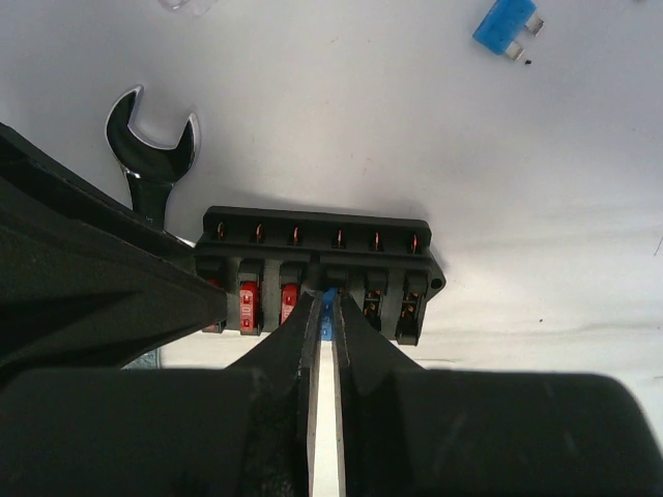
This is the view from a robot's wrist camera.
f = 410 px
[request] Tell me whether the surface at column 508, row 286 is closer to the camera than the surface at column 449, row 456.
[reply] no
[request] Tell me whether the surface at column 16, row 224 is closer to the camera than the surface at column 104, row 19.
[reply] yes
[request] Between the surface at column 16, row 224 and the surface at column 449, row 456, how far is it?
[reply] roughly 0.093 metres
[request] Depth to the surface at column 379, row 274, please.
[reply] roughly 0.156 metres
[request] Compute the norm of the vector from the surface at column 104, row 19 to the surface at column 508, row 286.
[reply] roughly 0.195 metres
[request] Give the depth of the surface at column 281, row 282 relative to the camera.
[reply] roughly 0.155 metres
[request] How much distance separates the camera from the surface at column 59, row 124?
[reply] roughly 0.157 metres
